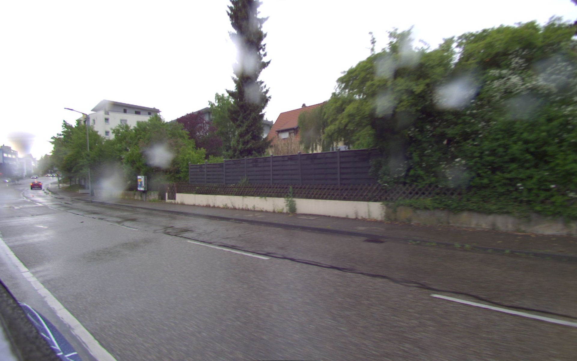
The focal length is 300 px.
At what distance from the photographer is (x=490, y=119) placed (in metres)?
8.53

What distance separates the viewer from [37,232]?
32.9 feet

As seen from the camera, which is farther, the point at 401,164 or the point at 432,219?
the point at 401,164

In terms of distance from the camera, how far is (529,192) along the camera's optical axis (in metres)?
7.19

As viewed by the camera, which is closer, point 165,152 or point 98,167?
point 165,152

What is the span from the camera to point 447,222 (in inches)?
333

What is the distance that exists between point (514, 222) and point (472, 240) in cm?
105

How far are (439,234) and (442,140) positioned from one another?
270 cm

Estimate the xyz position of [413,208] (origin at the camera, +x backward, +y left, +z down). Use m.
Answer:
(-9.04, -3.90, 0.84)

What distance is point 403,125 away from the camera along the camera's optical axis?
33.2 feet

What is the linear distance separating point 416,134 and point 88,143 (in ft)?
134

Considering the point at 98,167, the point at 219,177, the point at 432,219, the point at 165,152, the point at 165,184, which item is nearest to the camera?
the point at 432,219

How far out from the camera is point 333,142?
14995 mm

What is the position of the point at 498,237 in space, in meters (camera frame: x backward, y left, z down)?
(-7.57, -5.41, 1.42)

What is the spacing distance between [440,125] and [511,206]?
275cm

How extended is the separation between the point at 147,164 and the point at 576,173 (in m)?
22.7

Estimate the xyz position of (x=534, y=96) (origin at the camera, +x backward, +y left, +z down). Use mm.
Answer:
(-7642, -6375, -2061)

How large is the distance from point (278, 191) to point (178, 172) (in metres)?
13.7

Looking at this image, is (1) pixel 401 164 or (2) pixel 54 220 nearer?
(1) pixel 401 164

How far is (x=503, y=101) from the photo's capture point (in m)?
8.09

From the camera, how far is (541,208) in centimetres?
700

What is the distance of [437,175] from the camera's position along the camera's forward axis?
894cm

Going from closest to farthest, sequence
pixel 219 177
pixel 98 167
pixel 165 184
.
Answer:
1. pixel 219 177
2. pixel 165 184
3. pixel 98 167
